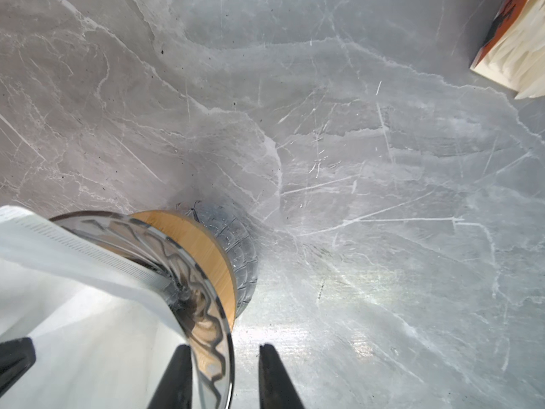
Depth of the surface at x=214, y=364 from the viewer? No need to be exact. The camera is 11 centimeters from the surface at x=214, y=364.
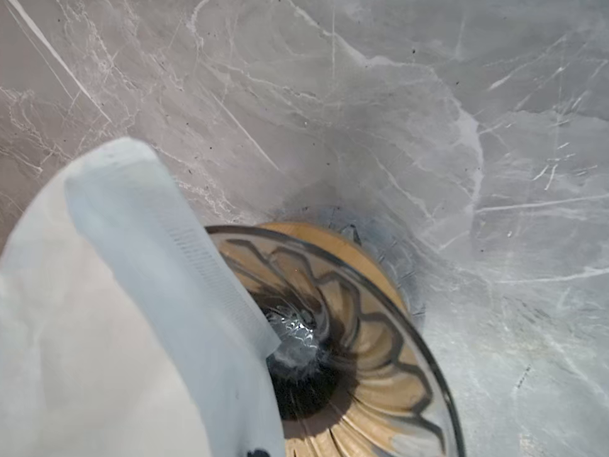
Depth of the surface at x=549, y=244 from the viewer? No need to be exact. The camera is 25 centimeters from the surface at x=549, y=244.
